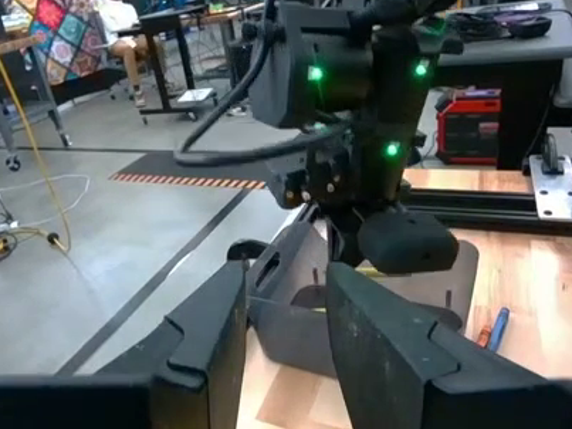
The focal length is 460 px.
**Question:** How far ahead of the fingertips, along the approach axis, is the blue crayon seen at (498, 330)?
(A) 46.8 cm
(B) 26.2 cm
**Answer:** B

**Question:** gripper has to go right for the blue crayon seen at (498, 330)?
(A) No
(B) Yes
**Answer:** B

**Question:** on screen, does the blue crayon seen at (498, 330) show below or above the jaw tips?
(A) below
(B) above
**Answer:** A

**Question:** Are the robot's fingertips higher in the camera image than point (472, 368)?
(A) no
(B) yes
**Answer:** B

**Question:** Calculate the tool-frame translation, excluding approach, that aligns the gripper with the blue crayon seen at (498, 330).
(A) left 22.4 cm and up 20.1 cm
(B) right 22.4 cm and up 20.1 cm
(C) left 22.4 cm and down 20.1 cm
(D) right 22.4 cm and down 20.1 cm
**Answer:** D

